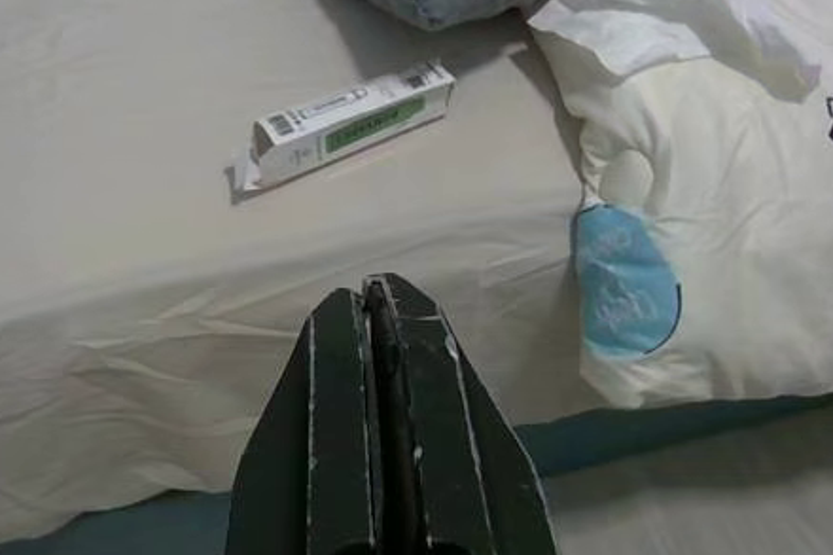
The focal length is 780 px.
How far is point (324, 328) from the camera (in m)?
0.091
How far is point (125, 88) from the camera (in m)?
0.565
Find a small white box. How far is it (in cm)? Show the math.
Location: (343, 125)
Edge pixels: (230, 168), (455, 78)
Span in the image = √((455 − 230)² + (168 − 78)²) = 242 px
Actual span ≈ 15.6 cm
Depth = focal length × actual span / span in the image = 780 × 15.6 / 242 = 50.3 cm
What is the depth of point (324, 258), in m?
0.469
